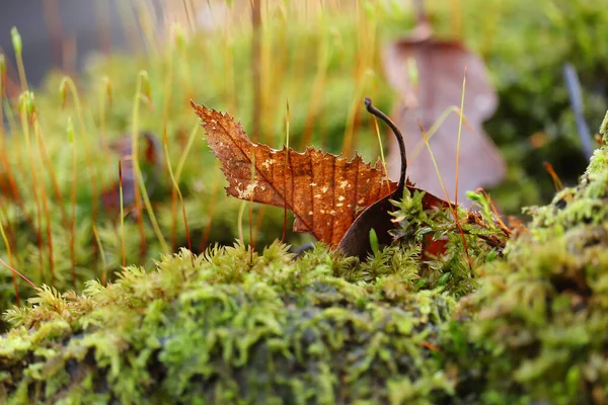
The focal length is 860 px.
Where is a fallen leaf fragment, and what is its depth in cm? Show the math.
Pixel: (295, 178)
Opposite edges: (192, 103), (366, 207)
Size in the image = sqrt((366 - 192)^2 + (207 - 103)^2) = 203 px
Real size ≈ 3.1 cm
Distance from the camera = focal length * real size / size in the image = 860 * 3.1 / 203 = 13.1 cm
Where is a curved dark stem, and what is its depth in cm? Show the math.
Pixel: (399, 142)
Opposite edges: (367, 97), (402, 195)
Size in the image = sqrt((402 - 367)^2 + (195 - 97)^2) = 104 px
Real size ≈ 1.5 cm
Distance from the camera = focal length * real size / size in the image = 860 * 1.5 / 104 = 12.4 cm
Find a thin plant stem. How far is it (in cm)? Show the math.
Pixel: (33, 177)
Opposite edges: (23, 94), (42, 280)
Size in the image = sqrt((42 - 23)^2 + (280 - 94)^2) = 187 px
Real size ≈ 3.1 cm
Distance from the camera = focal length * real size / size in the image = 860 * 3.1 / 187 = 14.3 cm
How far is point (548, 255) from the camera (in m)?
0.10
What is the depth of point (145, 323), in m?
0.11
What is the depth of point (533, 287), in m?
0.10
